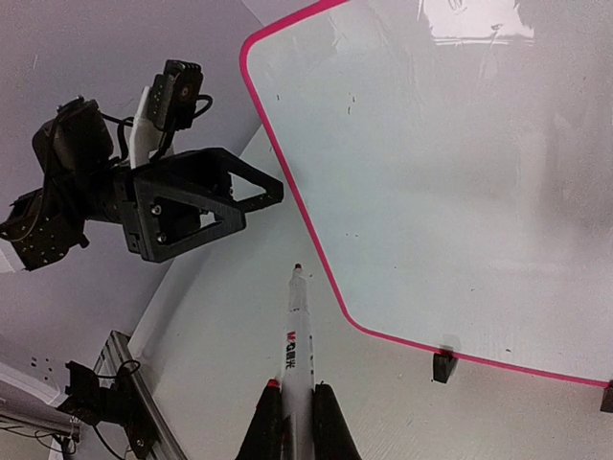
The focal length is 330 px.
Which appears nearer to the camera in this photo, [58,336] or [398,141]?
[398,141]

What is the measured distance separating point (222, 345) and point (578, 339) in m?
0.43

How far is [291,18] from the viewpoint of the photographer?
0.16 metres

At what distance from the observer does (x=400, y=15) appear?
4.97 inches

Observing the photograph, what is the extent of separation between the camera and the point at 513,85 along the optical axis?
117mm

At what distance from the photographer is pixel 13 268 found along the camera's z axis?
0.24 m

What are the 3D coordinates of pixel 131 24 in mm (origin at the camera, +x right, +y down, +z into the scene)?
(-317, -389, 485)

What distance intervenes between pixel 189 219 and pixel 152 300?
0.48m

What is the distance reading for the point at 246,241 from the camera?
53.1 cm

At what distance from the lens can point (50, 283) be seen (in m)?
0.51

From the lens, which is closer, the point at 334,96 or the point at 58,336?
the point at 334,96

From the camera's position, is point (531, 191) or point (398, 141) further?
point (398, 141)

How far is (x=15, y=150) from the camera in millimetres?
418

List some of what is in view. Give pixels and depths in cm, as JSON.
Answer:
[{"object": "white marker", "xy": [299, 336], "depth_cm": 10.6}]

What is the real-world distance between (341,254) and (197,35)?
0.57m

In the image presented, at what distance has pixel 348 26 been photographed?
0.14 meters

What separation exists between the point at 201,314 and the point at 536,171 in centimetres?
50.1

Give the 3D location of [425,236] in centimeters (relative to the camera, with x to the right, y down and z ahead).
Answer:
(8.1, 0.4, 20.2)
